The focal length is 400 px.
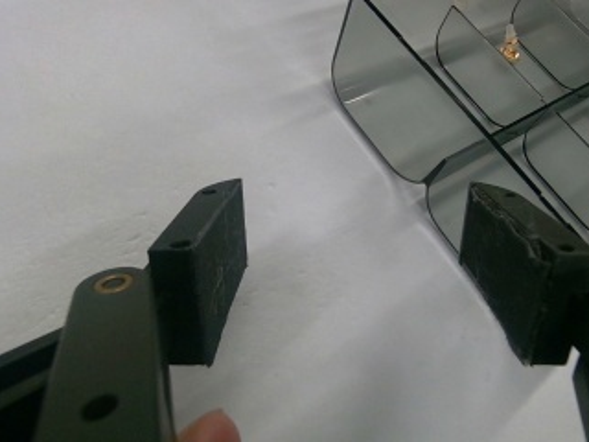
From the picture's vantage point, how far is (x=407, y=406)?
113mm

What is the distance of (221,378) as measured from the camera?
0.359ft

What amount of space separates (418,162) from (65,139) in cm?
11.7

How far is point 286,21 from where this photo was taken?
17.7 centimetres

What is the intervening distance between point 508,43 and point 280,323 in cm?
18.5

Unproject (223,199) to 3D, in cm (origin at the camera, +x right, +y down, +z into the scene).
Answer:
(-1.5, -0.5, 8.8)

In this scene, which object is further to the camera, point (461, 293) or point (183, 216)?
point (461, 293)

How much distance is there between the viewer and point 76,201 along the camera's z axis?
0.12m

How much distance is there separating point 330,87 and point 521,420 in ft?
0.45

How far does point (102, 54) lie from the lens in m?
0.15

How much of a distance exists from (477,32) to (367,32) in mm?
102

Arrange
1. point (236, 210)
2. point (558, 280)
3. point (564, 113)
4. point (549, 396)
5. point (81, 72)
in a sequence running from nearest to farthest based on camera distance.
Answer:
point (558, 280) < point (236, 210) < point (549, 396) < point (81, 72) < point (564, 113)

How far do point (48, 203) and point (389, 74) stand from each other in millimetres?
112

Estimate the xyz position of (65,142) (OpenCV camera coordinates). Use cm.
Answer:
(-7.3, -2.5, 13.3)

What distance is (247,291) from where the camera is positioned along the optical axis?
0.396 feet

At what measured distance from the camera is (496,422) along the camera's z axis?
4.53 inches

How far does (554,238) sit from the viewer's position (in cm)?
7.2

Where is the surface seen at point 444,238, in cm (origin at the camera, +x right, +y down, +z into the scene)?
(5.4, 0.6, 14.0)

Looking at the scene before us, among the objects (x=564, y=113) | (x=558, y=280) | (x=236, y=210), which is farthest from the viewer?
(x=564, y=113)

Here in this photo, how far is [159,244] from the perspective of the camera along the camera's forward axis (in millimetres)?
74

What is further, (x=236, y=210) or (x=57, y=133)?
(x=57, y=133)

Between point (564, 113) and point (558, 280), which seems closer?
point (558, 280)

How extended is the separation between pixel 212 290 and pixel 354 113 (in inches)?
3.98
